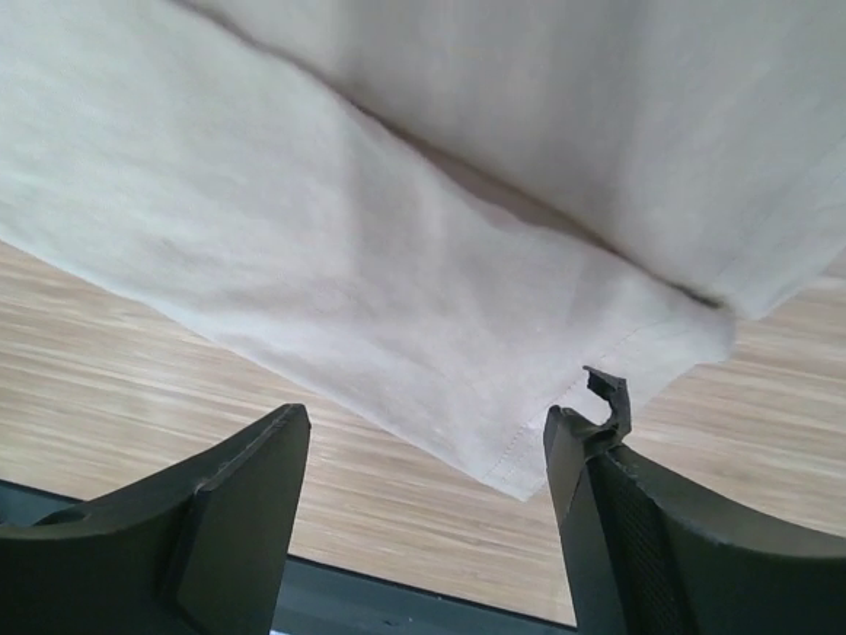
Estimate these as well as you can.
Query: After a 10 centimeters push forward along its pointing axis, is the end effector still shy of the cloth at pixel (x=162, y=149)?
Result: No
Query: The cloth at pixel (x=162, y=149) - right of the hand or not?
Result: No
